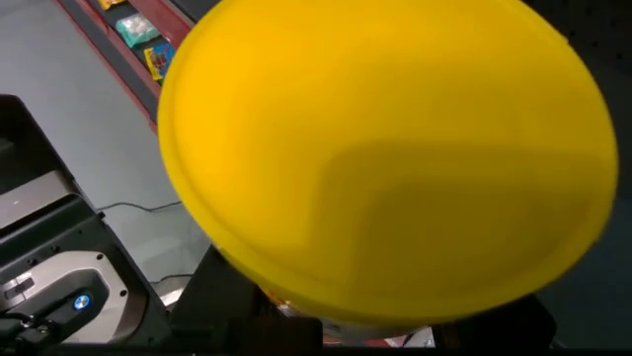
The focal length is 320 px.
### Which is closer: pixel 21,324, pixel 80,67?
pixel 21,324

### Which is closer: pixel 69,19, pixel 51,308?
pixel 51,308

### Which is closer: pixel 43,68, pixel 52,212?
pixel 52,212

